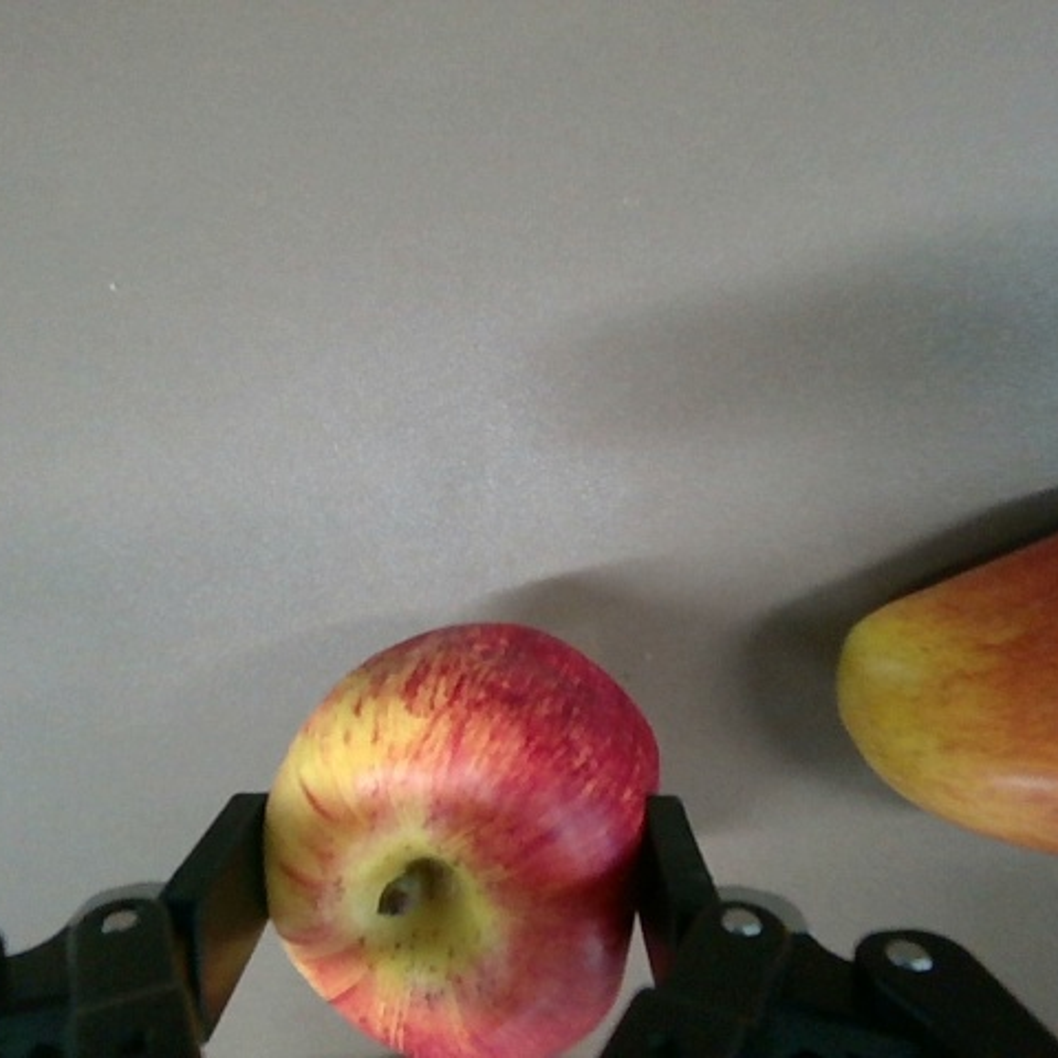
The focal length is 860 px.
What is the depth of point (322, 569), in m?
0.22
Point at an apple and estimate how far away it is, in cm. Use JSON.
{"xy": [459, 803], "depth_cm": 12.9}
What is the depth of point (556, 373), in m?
0.20
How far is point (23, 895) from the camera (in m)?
0.26
